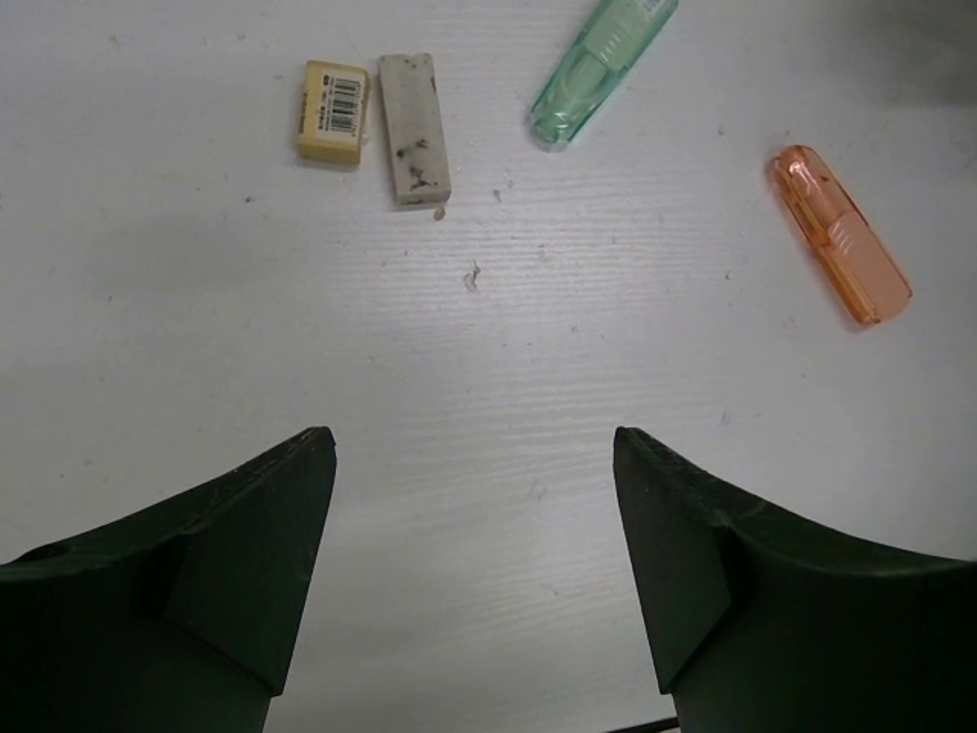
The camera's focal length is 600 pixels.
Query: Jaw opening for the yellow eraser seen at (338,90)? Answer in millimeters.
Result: 22 mm.
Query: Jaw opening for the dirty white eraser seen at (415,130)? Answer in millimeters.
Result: 20 mm.
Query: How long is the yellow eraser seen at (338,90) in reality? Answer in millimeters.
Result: 35 mm.
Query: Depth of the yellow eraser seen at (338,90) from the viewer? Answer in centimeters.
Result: 21.5 cm.
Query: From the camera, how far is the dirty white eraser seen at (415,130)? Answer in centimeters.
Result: 22.1 cm.
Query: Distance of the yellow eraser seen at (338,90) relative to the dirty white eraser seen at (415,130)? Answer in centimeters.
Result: 3.1 cm.
